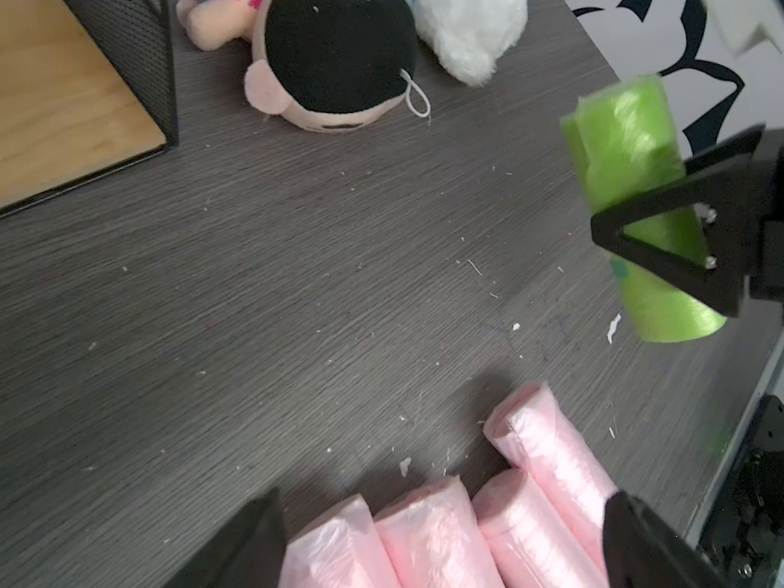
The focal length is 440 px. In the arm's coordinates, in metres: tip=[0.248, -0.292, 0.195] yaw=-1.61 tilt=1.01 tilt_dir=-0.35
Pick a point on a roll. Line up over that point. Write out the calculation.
Roll: pixel (624, 141)
Going straight down, the gripper lands at: (307, 521)
Error right in the picture ≈ 0.111 m
Error up in the picture ≈ 0.158 m
Picture right, in the arm's axes = (cos(yaw), sin(yaw)) = (cos(-1.61), sin(-1.61)) = (-0.039, -0.999)
Picture up, in the arm's axes = (-sin(yaw), cos(yaw)) = (0.999, -0.039)
Move = error right * picture right + error up * picture up = 0.111 * (-0.039, -0.999) + 0.158 * (0.999, -0.039) = (0.154, -0.117) m
Goal = tip + move = (0.248, -0.292) + (0.154, -0.117) = (0.402, -0.409) m
Length of the move = sqrt(0.154^2 + (-0.117)^2) = 0.193 m
Lined up before the move (within 0.02 m)? 0.193 >= 0.02, so no
